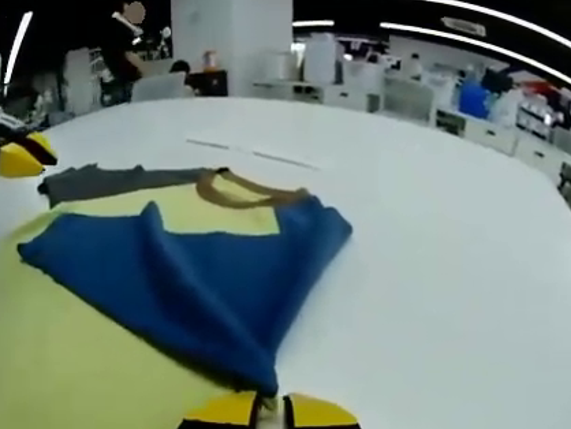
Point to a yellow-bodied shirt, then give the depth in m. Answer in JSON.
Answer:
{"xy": [43, 360], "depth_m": 0.112}

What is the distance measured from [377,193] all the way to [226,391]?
0.275 meters

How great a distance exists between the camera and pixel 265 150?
0.454 m

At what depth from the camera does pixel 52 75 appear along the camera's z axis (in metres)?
3.698

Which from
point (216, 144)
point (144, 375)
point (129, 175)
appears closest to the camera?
point (144, 375)

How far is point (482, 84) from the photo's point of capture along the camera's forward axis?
4.578m

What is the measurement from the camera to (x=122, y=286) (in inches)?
6.83

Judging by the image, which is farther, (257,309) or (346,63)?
(346,63)

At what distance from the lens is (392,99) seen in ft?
6.454

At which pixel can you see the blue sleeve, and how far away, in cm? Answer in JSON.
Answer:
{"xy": [193, 278], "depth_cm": 17.2}

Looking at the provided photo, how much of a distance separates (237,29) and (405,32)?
14.906 ft

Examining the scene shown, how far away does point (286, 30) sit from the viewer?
290.3 cm

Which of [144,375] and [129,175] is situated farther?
[129,175]

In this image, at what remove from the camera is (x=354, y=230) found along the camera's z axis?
9.91 inches

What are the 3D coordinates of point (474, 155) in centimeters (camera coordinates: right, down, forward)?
(45.7, -16.0, 58.5)

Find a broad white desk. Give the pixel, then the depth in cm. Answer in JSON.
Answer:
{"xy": [452, 278], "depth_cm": 19.8}

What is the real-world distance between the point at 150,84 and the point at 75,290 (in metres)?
2.056

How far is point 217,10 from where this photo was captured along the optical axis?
2.383 metres

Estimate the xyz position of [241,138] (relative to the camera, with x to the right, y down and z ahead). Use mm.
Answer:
(-80, -144, 526)

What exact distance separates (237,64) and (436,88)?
6.012 feet
